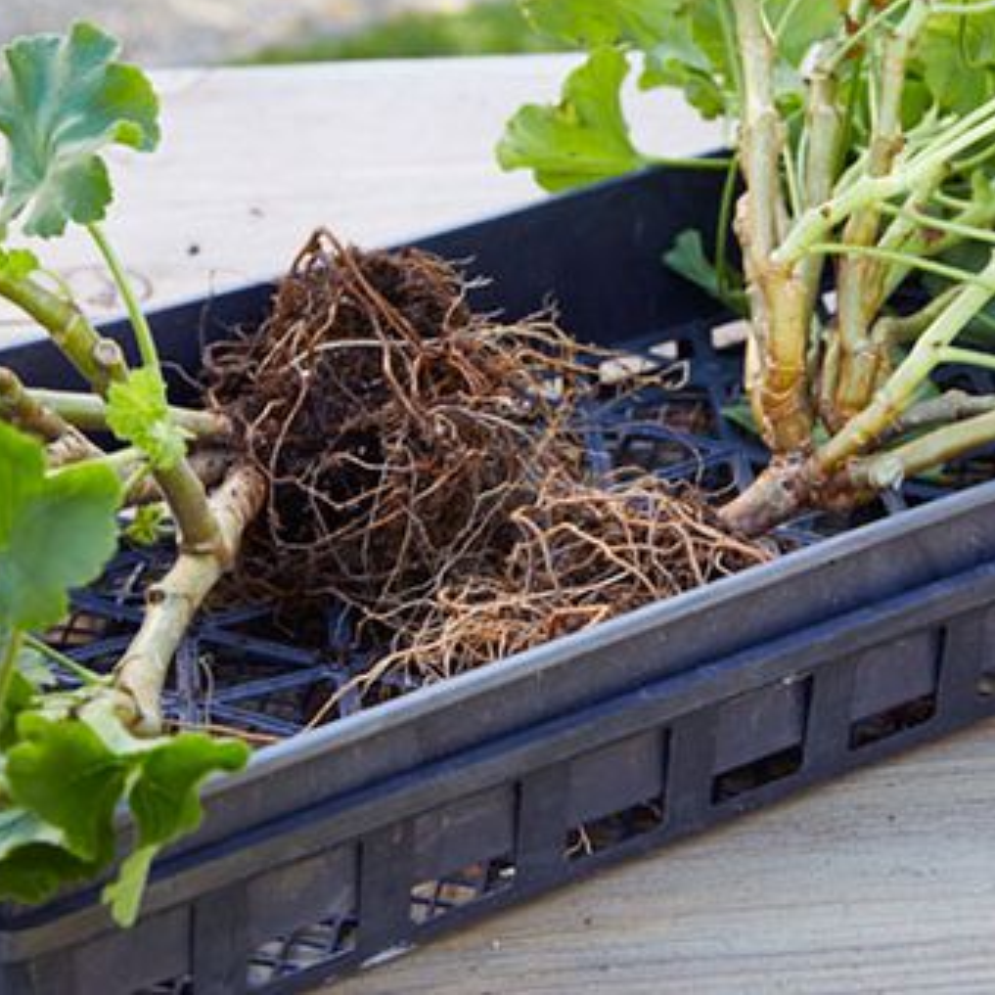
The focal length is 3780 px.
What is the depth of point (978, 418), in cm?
124.4
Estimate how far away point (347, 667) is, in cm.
117.9
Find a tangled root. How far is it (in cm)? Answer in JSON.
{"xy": [438, 468], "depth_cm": 119.6}
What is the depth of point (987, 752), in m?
1.206
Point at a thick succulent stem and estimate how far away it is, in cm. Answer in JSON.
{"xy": [186, 588], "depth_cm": 112.7}
